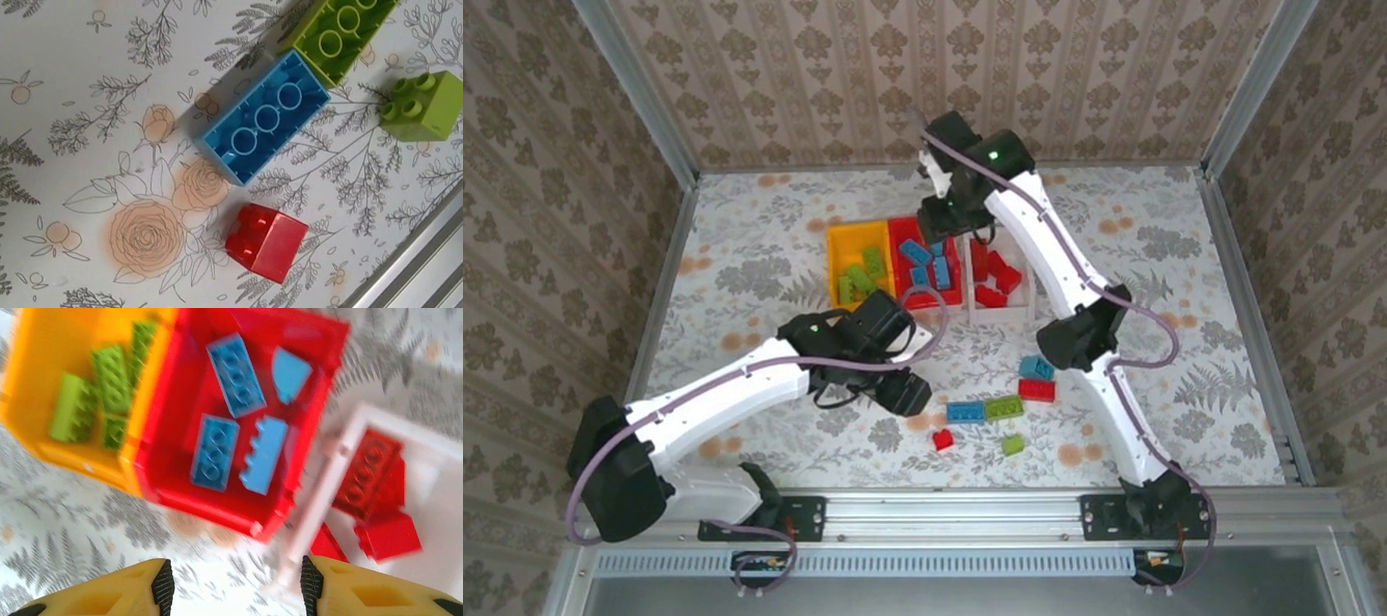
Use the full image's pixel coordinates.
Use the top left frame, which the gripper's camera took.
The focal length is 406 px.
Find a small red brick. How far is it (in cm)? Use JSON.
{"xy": [267, 243], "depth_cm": 19.0}
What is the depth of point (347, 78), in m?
0.227
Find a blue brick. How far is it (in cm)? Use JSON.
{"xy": [263, 118], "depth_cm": 20.0}
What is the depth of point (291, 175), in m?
0.224
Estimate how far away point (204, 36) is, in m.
0.204
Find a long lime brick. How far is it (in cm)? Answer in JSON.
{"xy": [341, 20], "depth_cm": 20.7}
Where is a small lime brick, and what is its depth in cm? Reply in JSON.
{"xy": [422, 105], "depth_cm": 20.8}
